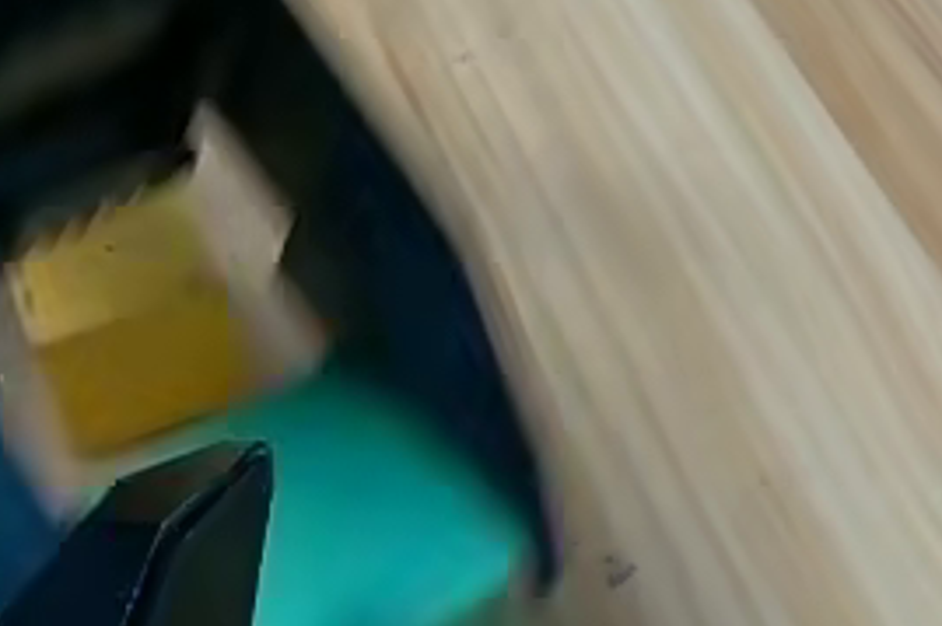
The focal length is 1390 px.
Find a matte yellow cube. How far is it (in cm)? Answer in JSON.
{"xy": [131, 326], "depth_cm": 27.7}
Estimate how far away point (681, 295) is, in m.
0.320
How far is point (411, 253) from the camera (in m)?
0.173
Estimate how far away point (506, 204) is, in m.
0.335
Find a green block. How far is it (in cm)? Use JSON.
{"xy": [397, 620], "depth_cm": 16.2}
